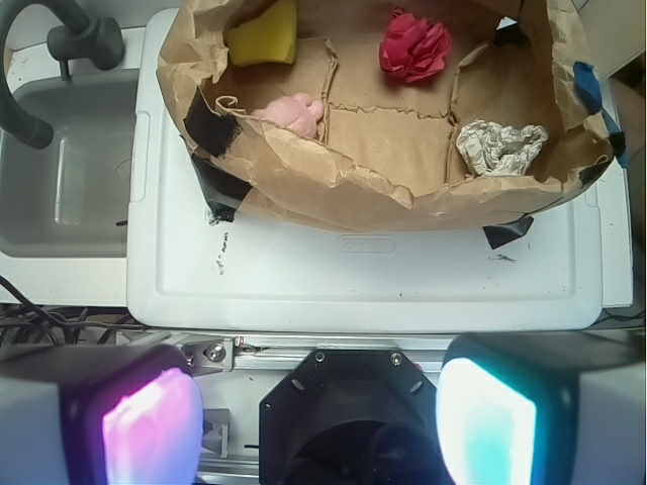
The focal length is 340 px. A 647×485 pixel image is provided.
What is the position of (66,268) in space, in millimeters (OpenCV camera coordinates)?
(-219, 19, 290)

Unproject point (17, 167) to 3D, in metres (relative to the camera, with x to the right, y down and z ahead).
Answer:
(-0.284, -0.078, 0.302)

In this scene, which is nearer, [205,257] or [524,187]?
[524,187]

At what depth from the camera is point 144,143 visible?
28.4 centimetres

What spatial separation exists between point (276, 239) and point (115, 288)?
0.15 m

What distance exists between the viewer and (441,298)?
26.8cm

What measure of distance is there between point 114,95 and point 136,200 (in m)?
0.11

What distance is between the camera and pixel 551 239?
0.27 metres

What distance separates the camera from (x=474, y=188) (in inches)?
6.64

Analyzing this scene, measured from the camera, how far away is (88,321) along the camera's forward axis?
0.937ft

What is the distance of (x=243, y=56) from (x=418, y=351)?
0.28 m

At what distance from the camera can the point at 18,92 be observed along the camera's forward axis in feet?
1.02

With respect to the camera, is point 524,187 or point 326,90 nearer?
point 524,187

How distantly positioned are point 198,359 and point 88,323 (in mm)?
109

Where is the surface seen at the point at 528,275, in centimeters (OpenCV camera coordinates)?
(18.4, 2.3, 26.9)

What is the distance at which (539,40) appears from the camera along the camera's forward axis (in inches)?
8.72

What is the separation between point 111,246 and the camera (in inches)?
11.70

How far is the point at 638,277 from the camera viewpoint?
0.28 meters

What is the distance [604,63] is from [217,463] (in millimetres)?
476

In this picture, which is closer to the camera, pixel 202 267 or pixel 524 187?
pixel 524 187

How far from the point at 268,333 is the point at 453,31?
305 millimetres
